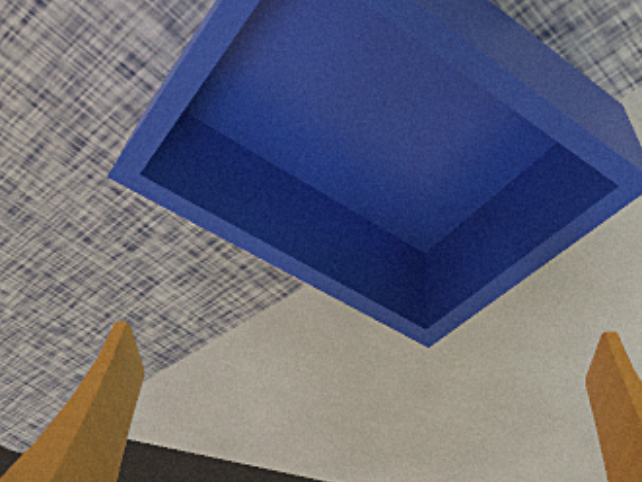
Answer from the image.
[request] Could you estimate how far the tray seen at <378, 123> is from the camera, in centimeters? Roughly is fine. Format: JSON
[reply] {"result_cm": 21}
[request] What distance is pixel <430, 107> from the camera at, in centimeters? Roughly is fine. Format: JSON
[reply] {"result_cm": 21}
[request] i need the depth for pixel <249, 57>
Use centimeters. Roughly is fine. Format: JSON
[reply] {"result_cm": 20}
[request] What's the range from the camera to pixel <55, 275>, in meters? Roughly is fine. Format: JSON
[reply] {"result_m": 0.29}
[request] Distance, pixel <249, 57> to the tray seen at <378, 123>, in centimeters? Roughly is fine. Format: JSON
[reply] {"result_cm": 5}
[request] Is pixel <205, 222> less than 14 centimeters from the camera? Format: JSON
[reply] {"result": false}
